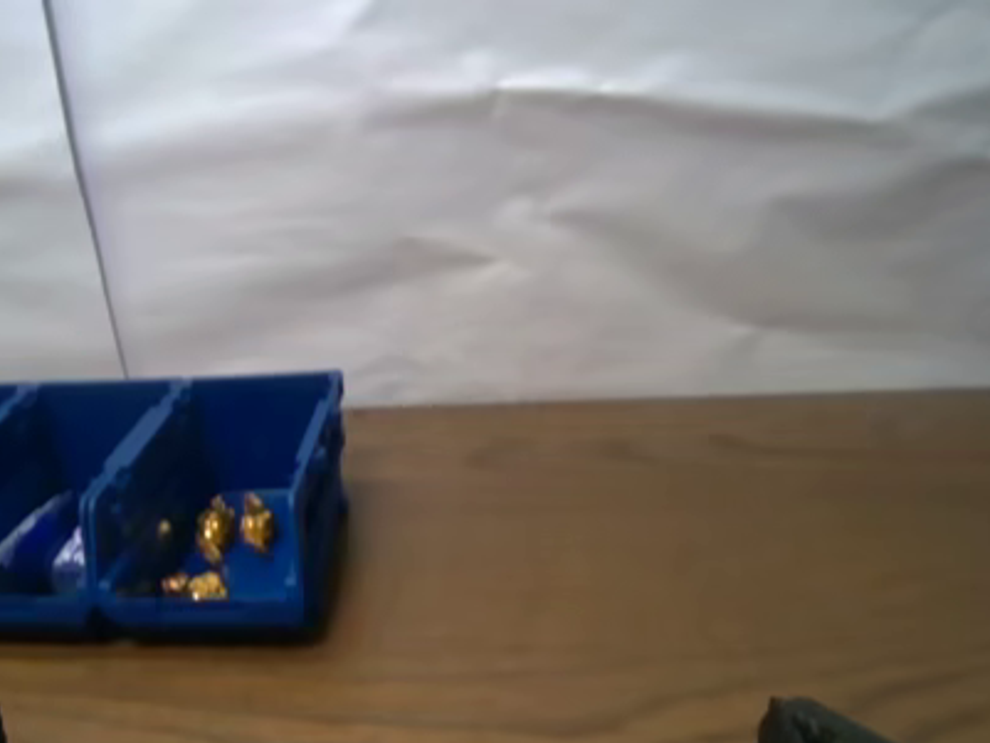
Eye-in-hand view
Q: how much left or right till im lined up with the rigid blue plastic tray near (149, 445)
A: 12.9 centimeters left
Q: how far ahead along the gripper direction is the rigid blue plastic tray near (149, 445)
A: roughly 29.3 centimeters
